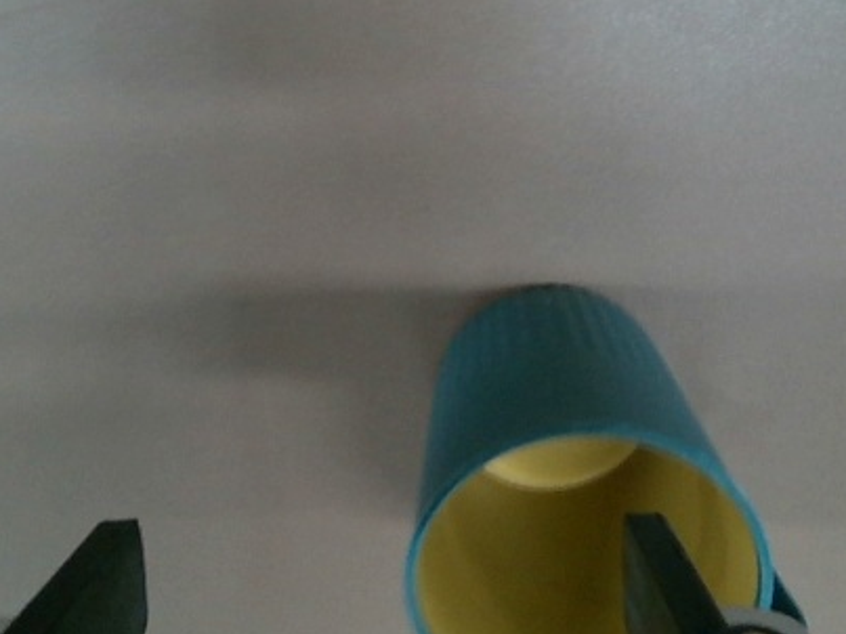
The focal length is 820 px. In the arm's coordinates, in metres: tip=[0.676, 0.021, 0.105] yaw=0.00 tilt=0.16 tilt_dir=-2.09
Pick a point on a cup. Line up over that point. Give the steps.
Cup: pixel (548, 412)
Spot straight below the gripper: (427, 331)
Error right in the picture ≈ 0.035 m
Error up in the picture ≈ 0.011 m (measured in the arm's xy plane; from this camera angle, the point appears below the landing spot)
Picture right, in the arm's axes = (cos(yaw), sin(yaw)) = (cos(0.00), sin(0.00)) = (1.000, 0.000)
Picture up, in the arm's axes = (-sin(yaw), cos(yaw)) = (0.000, 1.000)
Move = error right · picture right + error up · picture up = 0.035 · (1.000, 0.000) + 0.011 · (0.000, 1.000) = (0.035, 0.011) m
Target = tip + move = (0.676, 0.021) + (0.035, 0.011) = (0.711, 0.032) m
Length of the move = √(0.035² + 0.011²) = 0.037 m
Lined up to begin with (within 0.02 m)? 0.037 ≥ 0.02, so no
